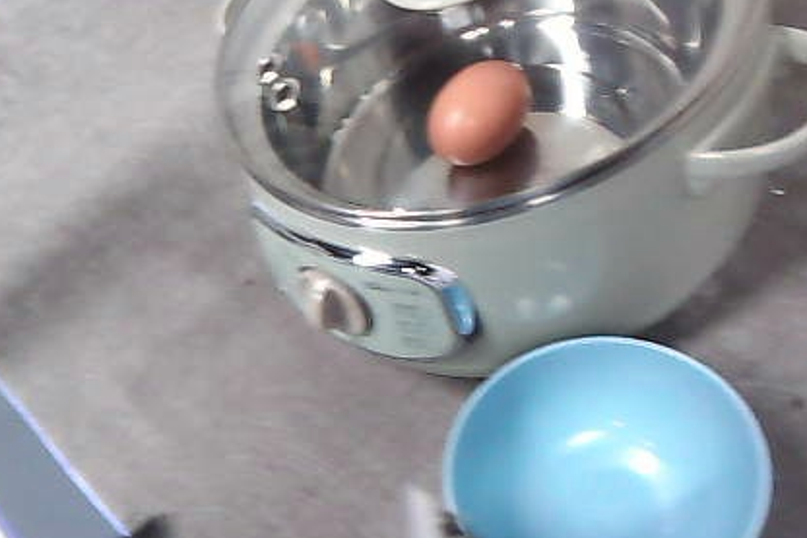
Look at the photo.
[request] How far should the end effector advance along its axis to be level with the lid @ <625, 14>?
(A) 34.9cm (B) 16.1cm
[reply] A
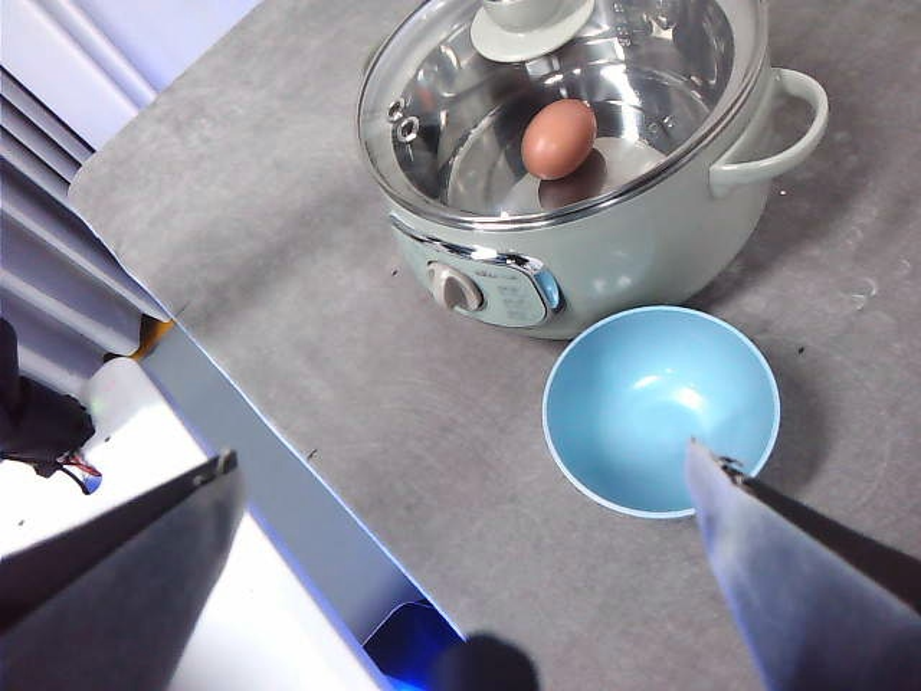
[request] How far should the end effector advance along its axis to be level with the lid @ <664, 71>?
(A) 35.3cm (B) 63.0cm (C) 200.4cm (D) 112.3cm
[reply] A
